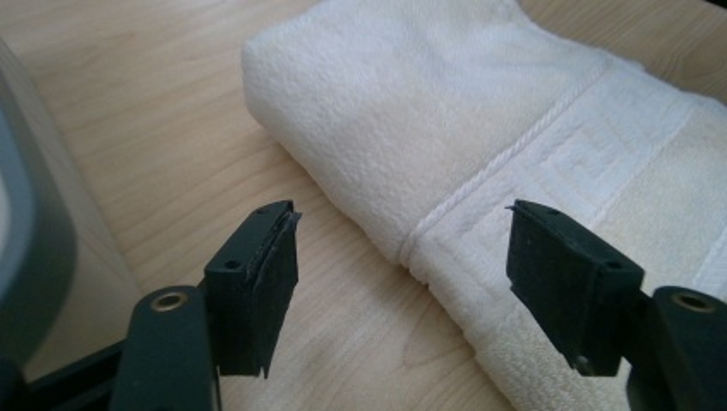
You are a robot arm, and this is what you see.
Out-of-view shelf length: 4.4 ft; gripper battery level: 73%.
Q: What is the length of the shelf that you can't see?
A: The out-of-view shelf is 4.4 ft long.
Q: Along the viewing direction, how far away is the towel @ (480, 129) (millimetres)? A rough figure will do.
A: Somewhere near 145 millimetres.
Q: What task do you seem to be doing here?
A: Picking up or folding fabric
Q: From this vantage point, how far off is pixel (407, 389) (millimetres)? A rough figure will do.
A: 139 millimetres.
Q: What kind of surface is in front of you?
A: Light wood-grain tabletop
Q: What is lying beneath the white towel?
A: A light wood-grain surface
